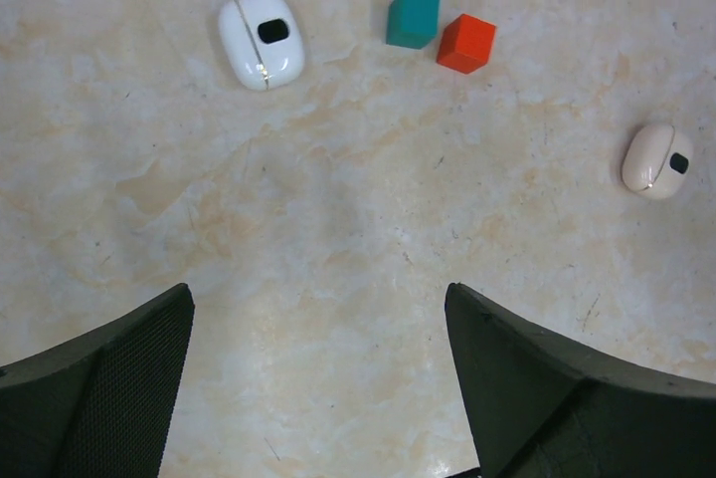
Looking down the gripper's axis, the fingertips are behind the teal cube by 19 cm.
The lateral offset of the teal cube from the gripper fingertips is 5 cm right.
